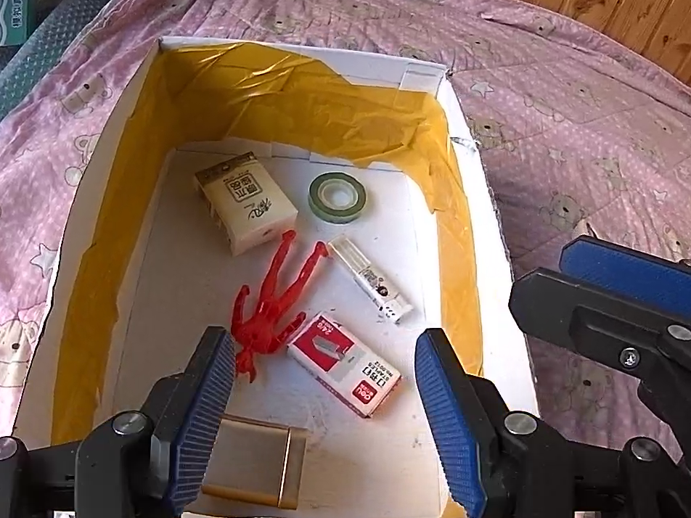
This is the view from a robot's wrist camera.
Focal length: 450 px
> If someone said the slim white tube is to the right of the cream rectangular packet @ (244, 206) in this photo, would they be wrong?
no
> Would denying that the slim white tube is to the right of the cream rectangular packet @ (244, 206) be a mistake?
yes
